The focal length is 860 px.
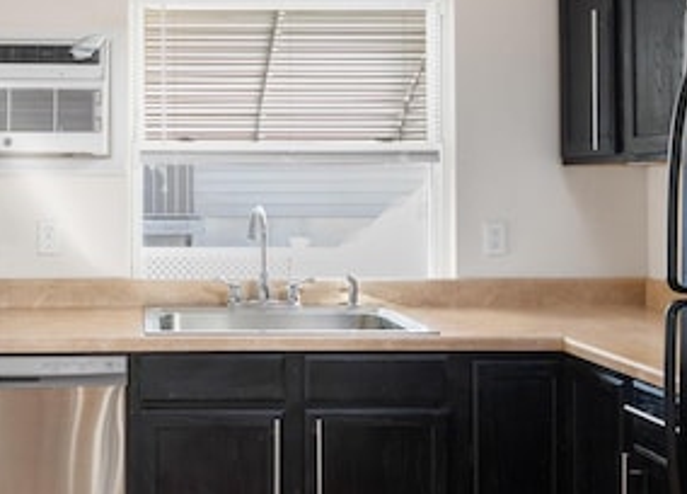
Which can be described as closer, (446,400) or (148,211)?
(446,400)

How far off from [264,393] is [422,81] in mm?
1324

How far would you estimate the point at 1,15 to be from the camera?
2727 mm

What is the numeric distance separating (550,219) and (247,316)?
111 centimetres

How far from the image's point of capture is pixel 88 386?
227cm

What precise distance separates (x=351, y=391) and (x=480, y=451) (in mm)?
381

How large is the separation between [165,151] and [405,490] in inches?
52.3

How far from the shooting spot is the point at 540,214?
3161mm

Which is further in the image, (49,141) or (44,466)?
(49,141)

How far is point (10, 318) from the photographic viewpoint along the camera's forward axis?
2577 mm

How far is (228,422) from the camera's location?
237cm

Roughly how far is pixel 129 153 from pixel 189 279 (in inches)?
18.8

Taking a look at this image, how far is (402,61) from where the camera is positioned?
3.10 metres

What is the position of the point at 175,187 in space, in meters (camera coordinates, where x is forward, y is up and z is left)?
(2.98, 0.21, 0.59)

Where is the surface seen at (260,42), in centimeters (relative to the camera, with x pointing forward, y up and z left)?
(298, 71, 29)

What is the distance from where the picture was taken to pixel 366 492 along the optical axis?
2.45 m

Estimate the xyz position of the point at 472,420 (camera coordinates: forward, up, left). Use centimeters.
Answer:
(248, -46, -33)

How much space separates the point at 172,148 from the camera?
2921 millimetres

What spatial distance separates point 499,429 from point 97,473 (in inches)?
42.9

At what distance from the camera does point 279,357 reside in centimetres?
239
